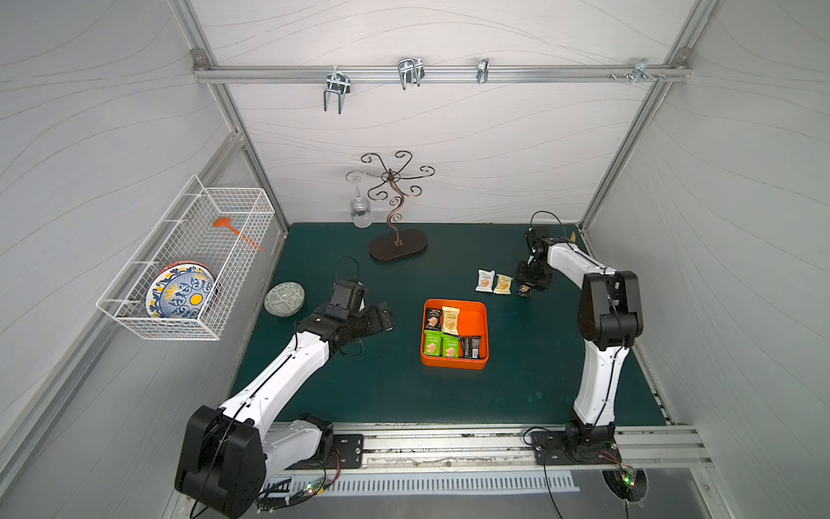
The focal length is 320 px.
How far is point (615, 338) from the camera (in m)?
0.57
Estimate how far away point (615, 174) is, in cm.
106.9
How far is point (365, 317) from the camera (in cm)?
74.8
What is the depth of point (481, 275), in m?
1.07
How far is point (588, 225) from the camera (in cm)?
124.9
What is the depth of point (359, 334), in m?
0.71
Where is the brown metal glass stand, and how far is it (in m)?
(411, 244), 1.162 m
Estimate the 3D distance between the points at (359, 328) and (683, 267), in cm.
82.5
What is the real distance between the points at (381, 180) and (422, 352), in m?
0.50
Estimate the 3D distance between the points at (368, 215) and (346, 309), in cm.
40.2
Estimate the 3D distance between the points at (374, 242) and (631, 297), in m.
0.82
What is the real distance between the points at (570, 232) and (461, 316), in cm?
57.7
